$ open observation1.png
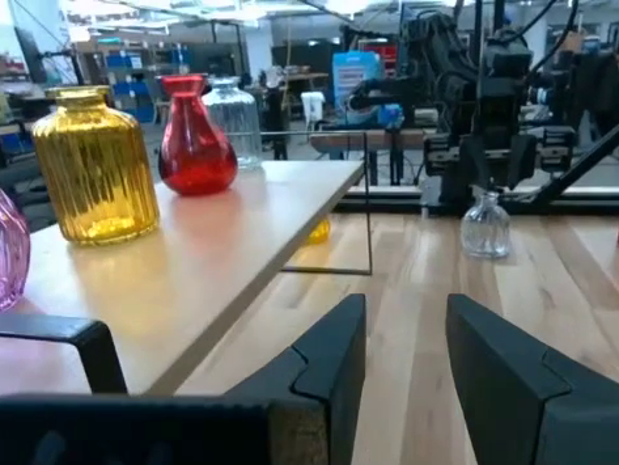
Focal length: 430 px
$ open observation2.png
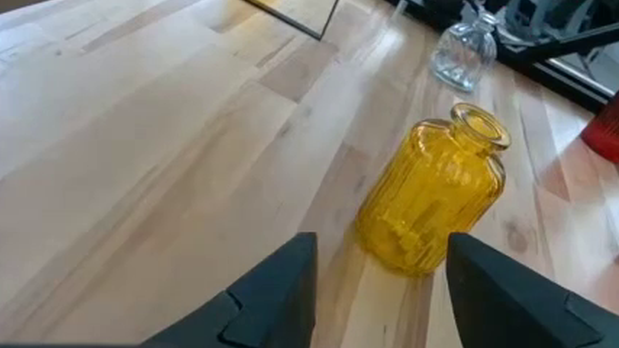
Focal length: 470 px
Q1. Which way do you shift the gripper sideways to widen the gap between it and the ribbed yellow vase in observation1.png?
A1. right

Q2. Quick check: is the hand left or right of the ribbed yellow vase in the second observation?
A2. left

